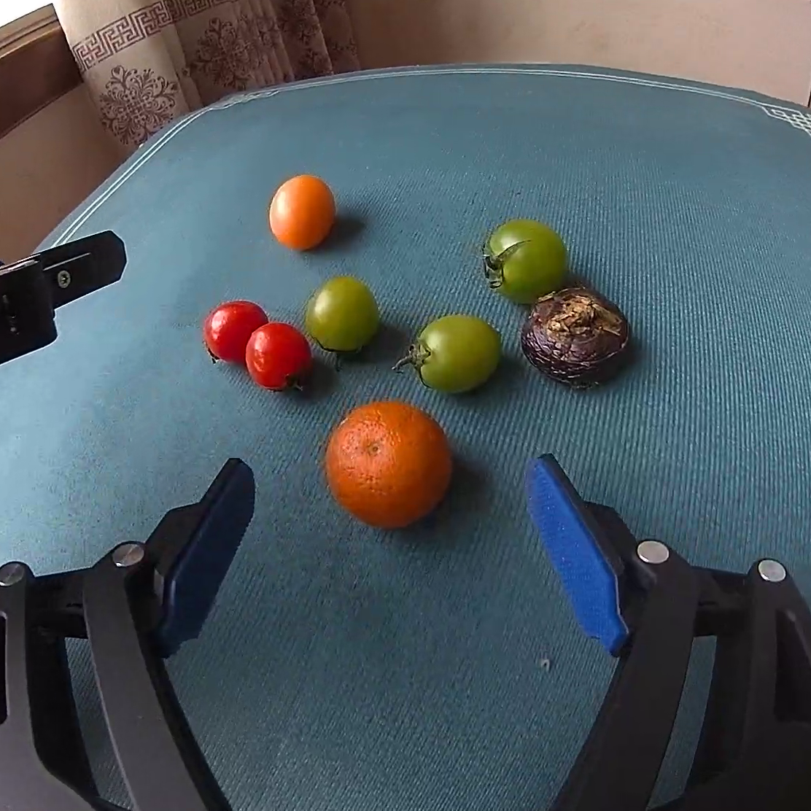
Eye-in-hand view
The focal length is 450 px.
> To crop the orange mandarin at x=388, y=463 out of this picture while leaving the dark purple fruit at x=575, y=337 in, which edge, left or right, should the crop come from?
Left.
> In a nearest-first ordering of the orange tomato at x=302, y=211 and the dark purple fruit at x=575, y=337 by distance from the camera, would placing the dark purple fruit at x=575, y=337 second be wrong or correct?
Wrong.
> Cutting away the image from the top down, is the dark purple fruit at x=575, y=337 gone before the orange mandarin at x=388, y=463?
Yes.
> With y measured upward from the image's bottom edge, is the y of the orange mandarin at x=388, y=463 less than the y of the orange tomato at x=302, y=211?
Yes.
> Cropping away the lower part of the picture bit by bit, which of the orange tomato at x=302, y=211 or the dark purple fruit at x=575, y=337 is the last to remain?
The orange tomato.
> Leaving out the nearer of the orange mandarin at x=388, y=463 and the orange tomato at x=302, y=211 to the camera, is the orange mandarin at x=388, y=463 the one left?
No.
